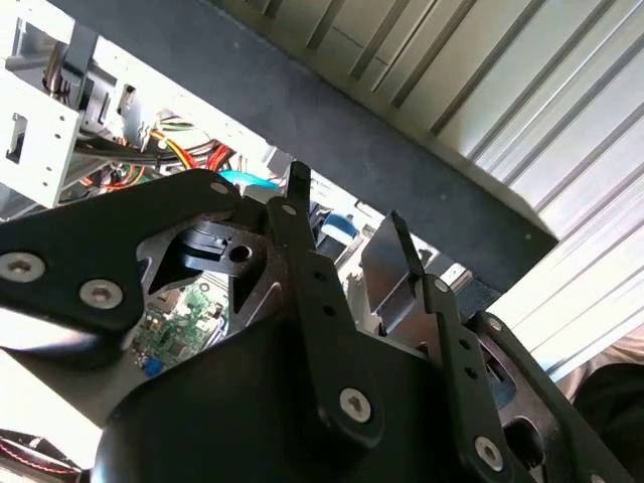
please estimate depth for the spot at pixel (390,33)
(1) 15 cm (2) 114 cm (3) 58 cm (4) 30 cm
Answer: (4)
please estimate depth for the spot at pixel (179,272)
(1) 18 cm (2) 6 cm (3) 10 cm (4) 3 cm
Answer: (3)
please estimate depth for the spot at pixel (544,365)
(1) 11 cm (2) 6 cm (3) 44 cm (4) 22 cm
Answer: (3)
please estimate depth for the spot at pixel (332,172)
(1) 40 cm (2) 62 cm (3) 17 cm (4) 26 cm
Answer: (3)
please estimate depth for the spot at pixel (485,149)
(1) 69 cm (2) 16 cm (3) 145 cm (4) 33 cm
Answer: (4)
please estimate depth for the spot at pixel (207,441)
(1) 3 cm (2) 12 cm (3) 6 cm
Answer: (3)
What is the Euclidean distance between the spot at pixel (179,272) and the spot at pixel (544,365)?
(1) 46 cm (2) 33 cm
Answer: (1)
